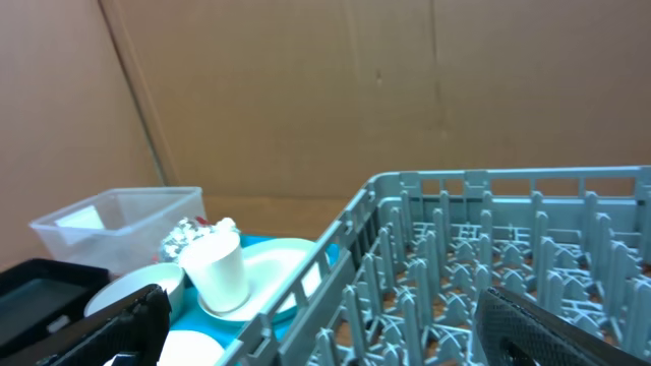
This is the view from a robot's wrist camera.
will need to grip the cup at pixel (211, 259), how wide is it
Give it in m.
Edge to edge, the cup at pixel (211, 259) spans 0.064 m.
